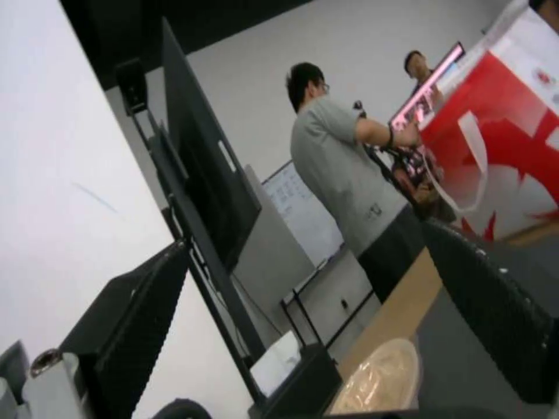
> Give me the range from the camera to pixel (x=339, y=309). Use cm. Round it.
292 centimetres
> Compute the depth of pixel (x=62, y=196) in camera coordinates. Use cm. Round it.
68 centimetres
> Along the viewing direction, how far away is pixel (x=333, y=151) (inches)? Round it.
56 inches
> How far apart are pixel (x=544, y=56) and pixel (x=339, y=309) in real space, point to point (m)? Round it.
2.57 metres
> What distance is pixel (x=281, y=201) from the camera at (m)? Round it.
2.88 metres
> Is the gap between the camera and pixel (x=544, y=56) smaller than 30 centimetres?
no
